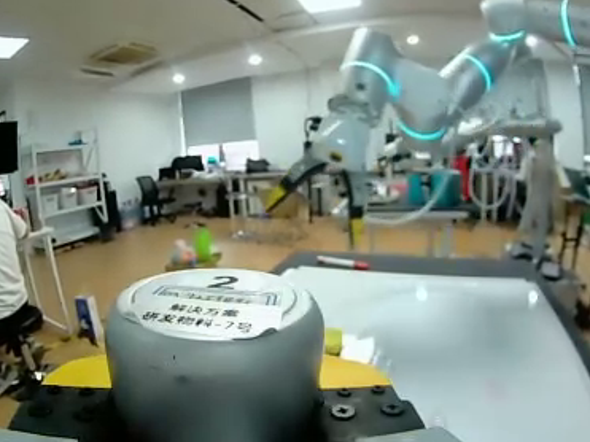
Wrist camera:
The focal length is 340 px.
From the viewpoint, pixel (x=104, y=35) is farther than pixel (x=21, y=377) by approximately 173.4 centimetres.
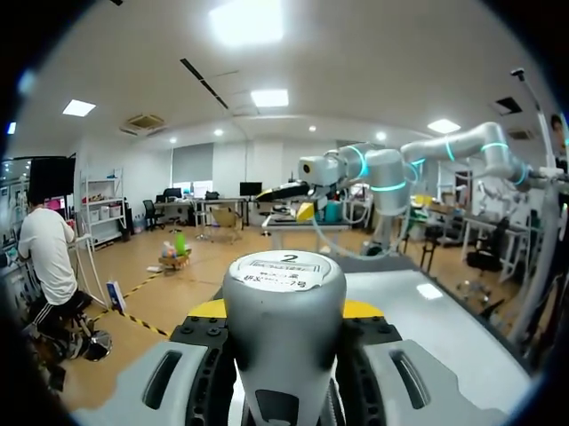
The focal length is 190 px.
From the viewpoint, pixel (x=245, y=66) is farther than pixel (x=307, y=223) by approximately 24.8 centimetres.
